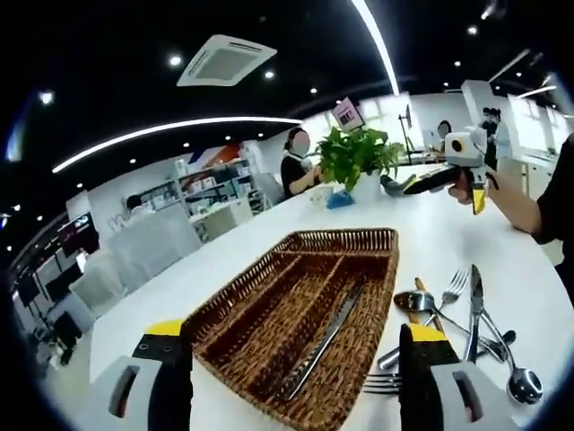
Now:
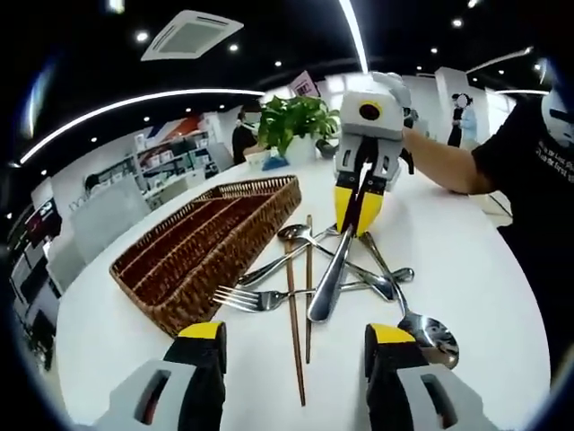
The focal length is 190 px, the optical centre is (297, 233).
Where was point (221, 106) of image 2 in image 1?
[260, 134]
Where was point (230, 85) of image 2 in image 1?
[268, 113]
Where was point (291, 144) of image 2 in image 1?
[358, 181]
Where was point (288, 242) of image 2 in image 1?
[412, 314]
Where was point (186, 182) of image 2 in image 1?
[230, 211]
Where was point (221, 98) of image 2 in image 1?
[260, 126]
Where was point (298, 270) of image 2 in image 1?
hidden
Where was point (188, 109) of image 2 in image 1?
[228, 137]
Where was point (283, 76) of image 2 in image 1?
[319, 103]
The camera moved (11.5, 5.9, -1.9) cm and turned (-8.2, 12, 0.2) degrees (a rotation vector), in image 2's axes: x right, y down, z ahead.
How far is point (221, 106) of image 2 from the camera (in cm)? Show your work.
Same point in image 1: (260, 134)
Lens distortion: too large to triangulate
Depth ≈ 427.6 cm
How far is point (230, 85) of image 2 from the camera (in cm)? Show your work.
Same point in image 1: (268, 113)
Lens distortion: too large to triangulate
Depth ≈ 336.6 cm
